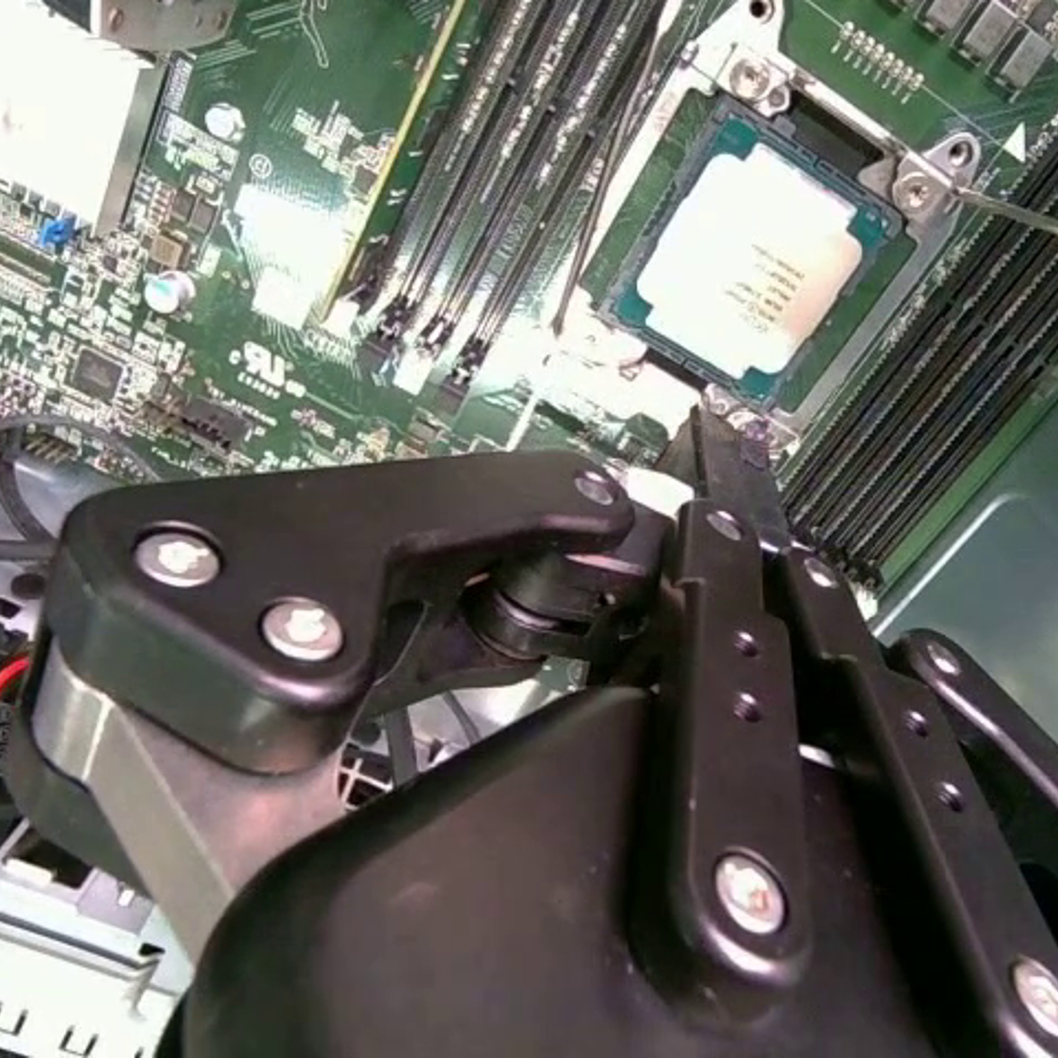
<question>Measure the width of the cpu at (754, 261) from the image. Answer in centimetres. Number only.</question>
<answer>4.3</answer>
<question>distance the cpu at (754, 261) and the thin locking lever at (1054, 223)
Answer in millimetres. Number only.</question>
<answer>67</answer>
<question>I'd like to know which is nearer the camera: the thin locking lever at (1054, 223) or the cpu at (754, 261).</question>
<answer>thin locking lever</answer>
